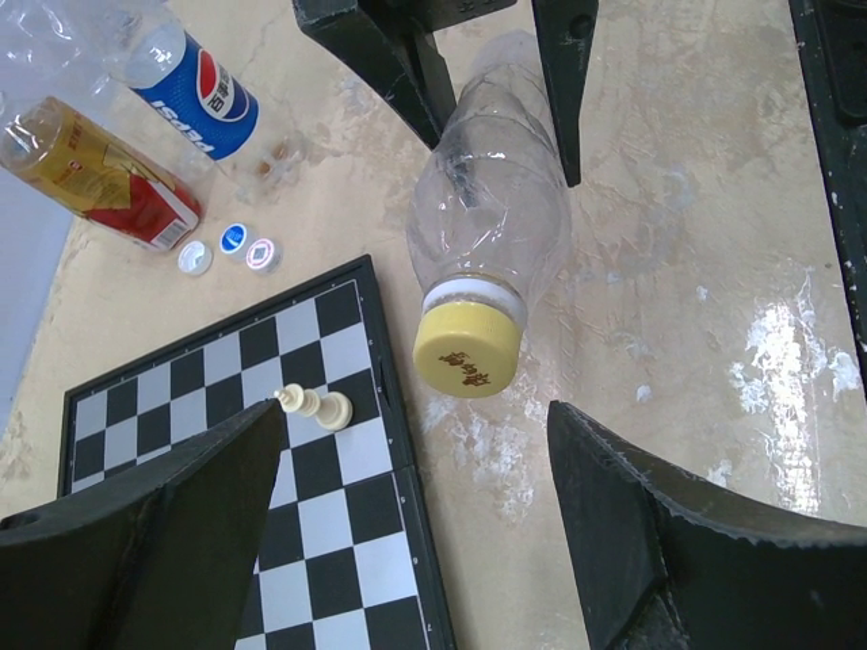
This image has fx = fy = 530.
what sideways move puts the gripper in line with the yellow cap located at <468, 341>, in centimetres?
Right by 1.5 cm
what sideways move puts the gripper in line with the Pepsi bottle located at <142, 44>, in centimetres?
Left by 18.5 cm
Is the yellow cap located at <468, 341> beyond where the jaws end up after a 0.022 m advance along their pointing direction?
No
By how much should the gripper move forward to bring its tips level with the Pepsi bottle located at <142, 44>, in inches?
About 11.2 in
